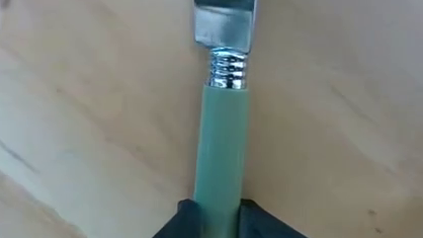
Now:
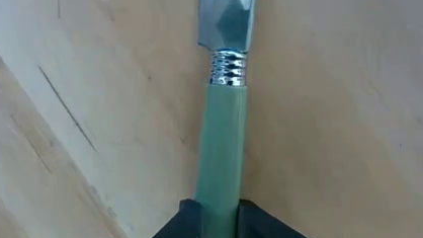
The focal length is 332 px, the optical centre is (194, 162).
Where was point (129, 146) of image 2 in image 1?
[62, 159]
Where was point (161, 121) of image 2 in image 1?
[80, 126]
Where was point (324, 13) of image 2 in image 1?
out of view
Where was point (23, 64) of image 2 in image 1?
out of view
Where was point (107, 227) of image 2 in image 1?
out of view
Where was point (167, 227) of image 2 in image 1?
on the gripper
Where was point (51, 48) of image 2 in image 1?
out of view
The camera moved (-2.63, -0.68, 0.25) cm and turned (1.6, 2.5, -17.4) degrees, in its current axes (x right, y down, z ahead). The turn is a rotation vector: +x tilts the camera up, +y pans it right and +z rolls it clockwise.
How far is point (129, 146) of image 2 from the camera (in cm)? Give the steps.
Match in image 1: (62, 159)
Lens distortion: small
With the camera's turn undone = (62, 159) rotated by (-1.6, -2.5, 17.4) degrees = (51, 126)
Shift in x = 51 - 129 = -78 px
Pixels from centre = 51 - 194 = -143 px
Depth = (focal length × move right - pixels from centre × move ahead) / shift = (332 × (-2.63) - (-143) × 0.25) / (-78) = (-873.16 - (-35.75)) / (-78) = -837.41 / (-78) = 10.7 cm
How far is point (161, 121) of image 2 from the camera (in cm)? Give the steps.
Match in image 1: (80, 126)
Lens distortion: small
With the camera's turn undone = (80, 126) rotated by (-1.6, -2.5, 17.4) degrees = (79, 100)
Shift in x = 79 - 161 = -82 px
Pixels from centre = 79 - 194 = -115 px
Depth = (focal length × move right - pixels from centre × move ahead) / shift = (332 × (-2.63) - (-115) × 0.25) / (-82) = (-873.16 - (-28.75)) / (-82) = -844.41 / (-82) = 10.3 cm
